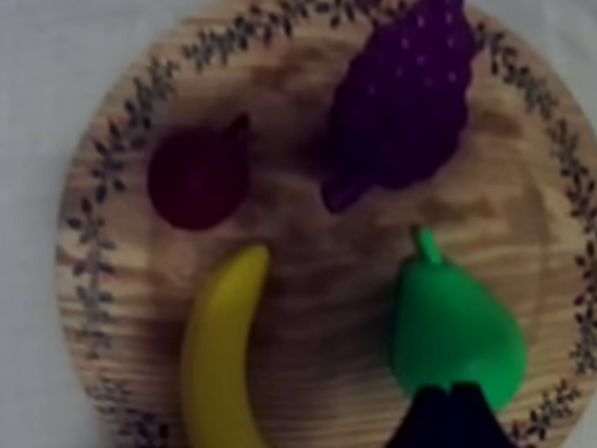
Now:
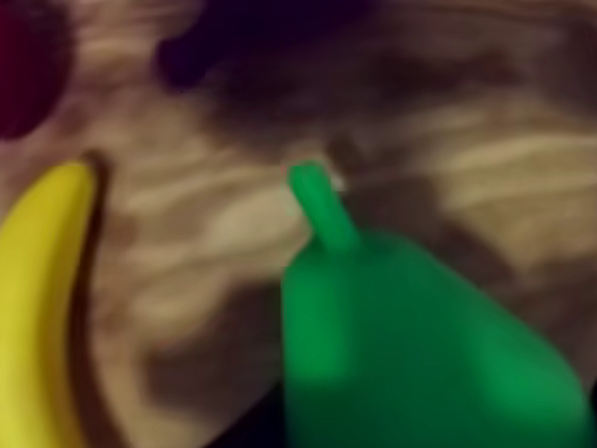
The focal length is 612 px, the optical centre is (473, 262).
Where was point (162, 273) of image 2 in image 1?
[299, 313]
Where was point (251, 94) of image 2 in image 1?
[357, 216]
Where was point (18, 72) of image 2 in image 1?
[240, 191]
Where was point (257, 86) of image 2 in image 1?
[360, 212]
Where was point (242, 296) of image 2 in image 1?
[345, 328]
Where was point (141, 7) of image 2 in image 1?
[293, 156]
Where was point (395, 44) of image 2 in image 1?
[433, 194]
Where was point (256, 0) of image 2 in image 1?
[382, 173]
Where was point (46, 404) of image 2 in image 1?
[244, 382]
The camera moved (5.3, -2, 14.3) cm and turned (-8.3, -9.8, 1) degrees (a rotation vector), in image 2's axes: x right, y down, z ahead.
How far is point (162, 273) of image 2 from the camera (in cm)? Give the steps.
Match in image 1: (299, 313)
Lens distortion: too large to triangulate
Depth ≈ 15.5 cm
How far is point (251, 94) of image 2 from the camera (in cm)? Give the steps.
Match in image 1: (357, 216)
Lens distortion: too large to triangulate
Depth ≈ 15.3 cm
